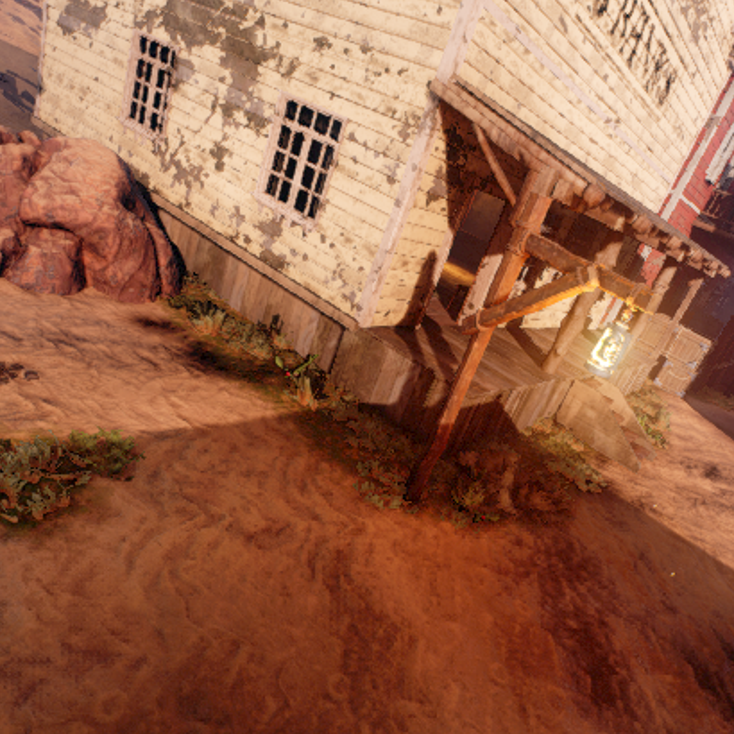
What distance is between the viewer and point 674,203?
1572 cm

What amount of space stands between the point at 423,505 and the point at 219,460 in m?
2.24

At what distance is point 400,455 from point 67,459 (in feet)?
11.5

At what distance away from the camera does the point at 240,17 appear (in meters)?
9.40

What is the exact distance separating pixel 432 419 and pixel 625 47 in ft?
23.5

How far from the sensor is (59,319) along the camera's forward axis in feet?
24.9

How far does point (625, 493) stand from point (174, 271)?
7940 mm

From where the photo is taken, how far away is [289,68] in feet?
28.9

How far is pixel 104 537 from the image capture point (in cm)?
441

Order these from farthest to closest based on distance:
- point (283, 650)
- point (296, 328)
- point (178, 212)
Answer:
point (178, 212)
point (296, 328)
point (283, 650)

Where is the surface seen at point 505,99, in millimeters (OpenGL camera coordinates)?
(1925, 3560, -8108)

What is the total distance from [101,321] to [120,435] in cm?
282

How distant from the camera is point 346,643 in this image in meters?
4.14

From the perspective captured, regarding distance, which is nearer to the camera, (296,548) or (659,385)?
(296,548)

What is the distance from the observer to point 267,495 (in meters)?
5.55

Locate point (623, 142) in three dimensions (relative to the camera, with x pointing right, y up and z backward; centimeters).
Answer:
(506, 431, -1135)

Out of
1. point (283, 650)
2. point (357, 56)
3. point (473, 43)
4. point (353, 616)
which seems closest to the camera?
point (283, 650)

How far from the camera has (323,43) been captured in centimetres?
838

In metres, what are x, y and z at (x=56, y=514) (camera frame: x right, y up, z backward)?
(-2.34, -1.16, -4.52)

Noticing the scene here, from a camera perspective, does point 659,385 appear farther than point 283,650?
Yes

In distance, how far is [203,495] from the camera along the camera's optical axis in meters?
5.29

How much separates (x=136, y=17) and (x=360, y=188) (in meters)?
6.05

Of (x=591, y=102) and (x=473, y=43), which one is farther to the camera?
(x=591, y=102)
